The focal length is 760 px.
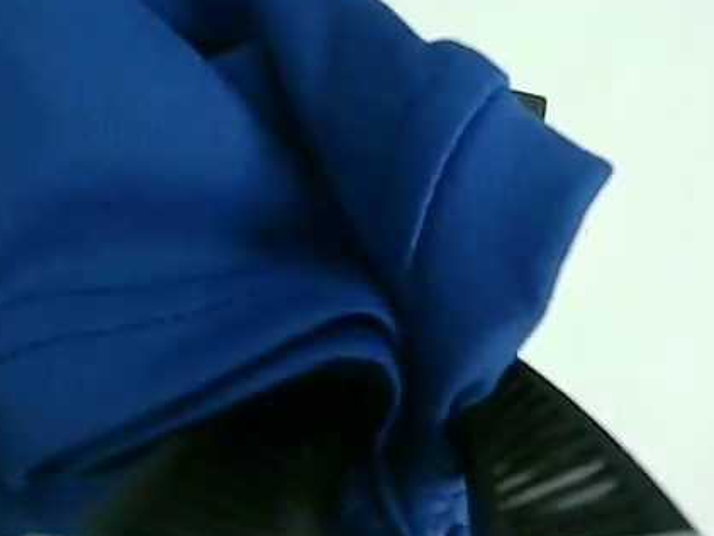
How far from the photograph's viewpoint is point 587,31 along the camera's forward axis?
253 millimetres

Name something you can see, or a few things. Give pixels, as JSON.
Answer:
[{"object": "blue shirt", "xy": [187, 161]}]

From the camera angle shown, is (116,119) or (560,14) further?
(560,14)

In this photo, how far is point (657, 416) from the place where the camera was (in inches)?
10.23

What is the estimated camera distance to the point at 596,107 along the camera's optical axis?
254 millimetres

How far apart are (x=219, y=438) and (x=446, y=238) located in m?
0.042

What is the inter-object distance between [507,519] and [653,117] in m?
0.214

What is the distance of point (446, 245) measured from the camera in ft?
0.373

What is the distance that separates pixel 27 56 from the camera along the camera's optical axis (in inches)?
5.16

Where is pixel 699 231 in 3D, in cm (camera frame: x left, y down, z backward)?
(-12.5, -1.3, -26.9)

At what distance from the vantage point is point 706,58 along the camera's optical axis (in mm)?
274

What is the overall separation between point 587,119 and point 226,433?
189 millimetres

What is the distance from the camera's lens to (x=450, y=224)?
114 mm

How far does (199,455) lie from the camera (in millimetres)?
101

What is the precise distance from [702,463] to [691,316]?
0.053m

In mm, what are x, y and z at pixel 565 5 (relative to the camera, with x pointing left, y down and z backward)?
(-70, -89, -250)

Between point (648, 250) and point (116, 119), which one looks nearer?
point (116, 119)
